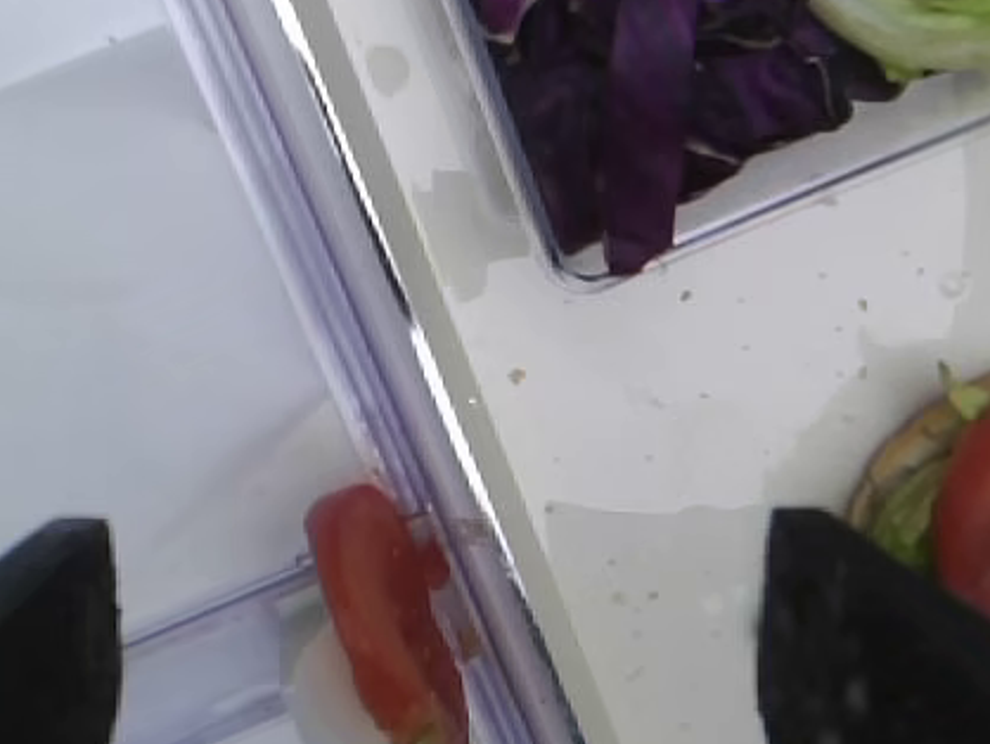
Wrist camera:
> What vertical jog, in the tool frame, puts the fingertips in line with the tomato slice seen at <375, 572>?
down by 5.7 cm
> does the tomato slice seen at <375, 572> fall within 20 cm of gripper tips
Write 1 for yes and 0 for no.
1
